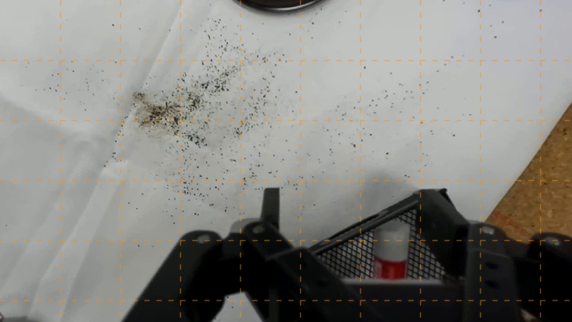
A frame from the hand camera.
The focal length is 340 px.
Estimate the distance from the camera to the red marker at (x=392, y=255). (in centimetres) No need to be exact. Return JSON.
{"answer_cm": 20}
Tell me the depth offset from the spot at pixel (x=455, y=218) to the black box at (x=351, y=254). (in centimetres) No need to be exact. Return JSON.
{"answer_cm": 9}
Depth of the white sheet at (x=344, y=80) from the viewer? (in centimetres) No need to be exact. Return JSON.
{"answer_cm": 24}
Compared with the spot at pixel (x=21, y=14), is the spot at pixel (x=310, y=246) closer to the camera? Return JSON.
{"answer": true}
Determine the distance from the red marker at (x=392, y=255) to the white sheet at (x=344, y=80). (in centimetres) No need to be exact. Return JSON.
{"answer_cm": 12}
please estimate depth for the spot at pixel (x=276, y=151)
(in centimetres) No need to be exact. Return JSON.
{"answer_cm": 24}
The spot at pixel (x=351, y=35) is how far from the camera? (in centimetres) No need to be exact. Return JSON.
{"answer_cm": 24}
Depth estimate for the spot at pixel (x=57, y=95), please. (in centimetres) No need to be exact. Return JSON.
{"answer_cm": 26}
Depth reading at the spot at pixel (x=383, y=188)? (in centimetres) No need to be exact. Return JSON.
{"answer_cm": 23}
